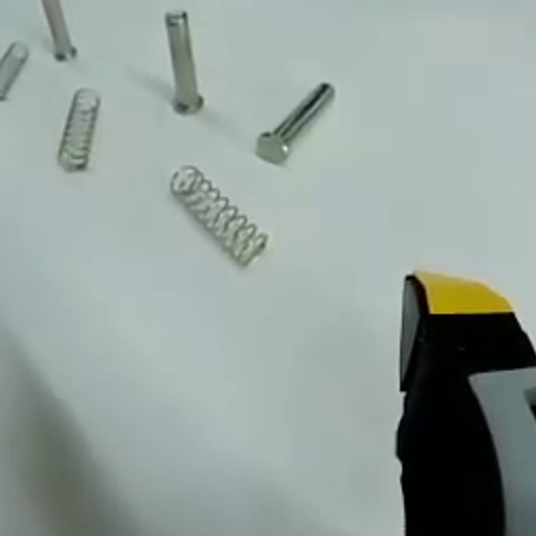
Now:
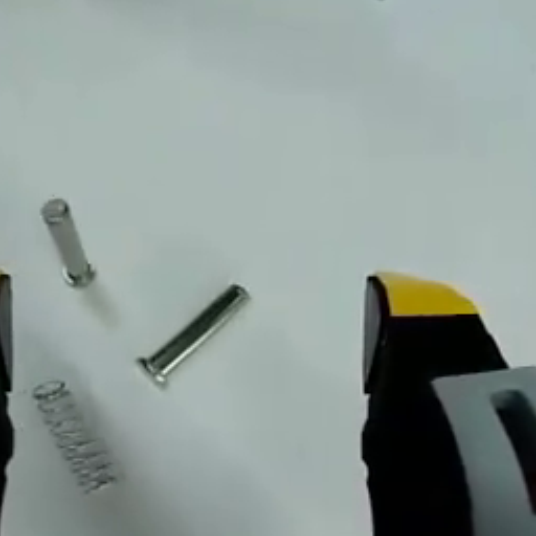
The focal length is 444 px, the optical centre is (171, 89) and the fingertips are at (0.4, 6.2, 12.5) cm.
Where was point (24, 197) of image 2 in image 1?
[121, 72]
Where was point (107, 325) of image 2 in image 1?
[223, 132]
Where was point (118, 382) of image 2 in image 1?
[241, 169]
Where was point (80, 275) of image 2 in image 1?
[189, 104]
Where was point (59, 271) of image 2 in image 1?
[168, 108]
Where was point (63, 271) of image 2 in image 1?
[171, 105]
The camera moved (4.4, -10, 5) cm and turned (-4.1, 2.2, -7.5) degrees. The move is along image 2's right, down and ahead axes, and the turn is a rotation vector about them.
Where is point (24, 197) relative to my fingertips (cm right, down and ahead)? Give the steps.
In image 1: (121, 72)
Lens distortion: noticeable, but triangulation still works here
Corrected for the turn = (121, 72) rotated by (4.1, -2.2, 7.5) degrees = (108, 32)
Parallax in y = 32 - 197 = -165 px
Pixels from centre = 32 - 89 = -57 px
Depth = (focal length × move down - pixels from centre × move ahead) / parallax = (444 × (-10) - (-57) × 5) / (-165) = (-4440 - (-285)) / (-165) = -4155 / (-165) = 25.2 cm
Right of the camera ≈ -8.9 cm
Down from the camera ≈ 6.6 cm
Offset = (right, down, depth) - fingertips = (-8.9, 6.6, 25.2) - (0.4, 6.2, 12.5) = (-9.3, 0.4, 12.7) cm
Is that point where the fingertips would close? no
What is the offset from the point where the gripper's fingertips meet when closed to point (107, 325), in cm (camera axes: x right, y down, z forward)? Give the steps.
In image 1: (223, 132)
Lens distortion: too large to triangulate
Depth by eye ≈ 18.5 cm
Right of the camera ≈ -3.0 cm
Down from the camera ≈ 11.1 cm
Offset = (right, down, depth) - fingertips = (-3.0, 11.1, 18.5) - (0.4, 6.2, 12.5) = (-3.4, 4.9, 6.0) cm
Is that point where the fingertips would close? no
